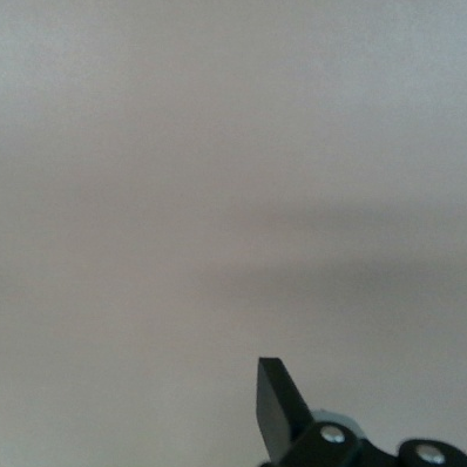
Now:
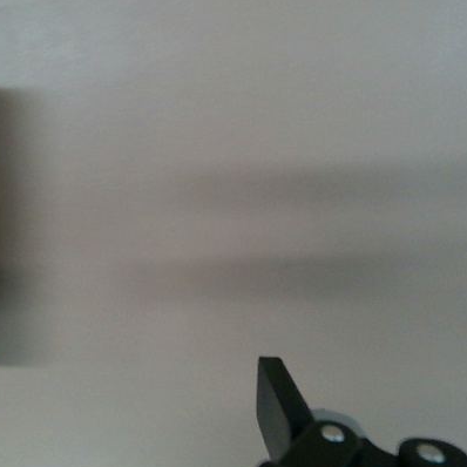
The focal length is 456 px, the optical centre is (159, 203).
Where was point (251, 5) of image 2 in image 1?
[19, 53]
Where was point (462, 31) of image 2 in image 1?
[157, 74]
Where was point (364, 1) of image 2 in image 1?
[92, 53]
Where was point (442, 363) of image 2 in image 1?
[167, 303]
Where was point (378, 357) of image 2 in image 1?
[122, 299]
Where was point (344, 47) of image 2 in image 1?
[81, 82]
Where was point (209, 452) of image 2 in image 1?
[9, 371]
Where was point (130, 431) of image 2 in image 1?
out of view
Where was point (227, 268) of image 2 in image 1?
[12, 232]
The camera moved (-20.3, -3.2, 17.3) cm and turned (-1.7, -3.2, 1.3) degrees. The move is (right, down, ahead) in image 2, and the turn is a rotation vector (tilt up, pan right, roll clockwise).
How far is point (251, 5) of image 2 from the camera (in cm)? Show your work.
Same point in image 1: (19, 53)
Lens distortion: small
With the camera's turn undone = (19, 53) rotated by (1.7, 3.2, -1.3) degrees = (42, 43)
Disparity in x = 42 − 251 = -209 px
Pixels from centre = 42 − 159 = -117 px
Depth = (focal length × move right − pixels from centre × move ahead) / disparity = (456 × (-20.3) − (-117) × 17.3) / (-209) = (-9256.8 − (-2024.1)) / (-209) = -7232.7 / (-209) = 34.6 cm
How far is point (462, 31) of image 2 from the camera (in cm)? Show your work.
Same point in image 1: (157, 74)
Lens distortion: too large to triangulate
Depth ≈ 33.5 cm
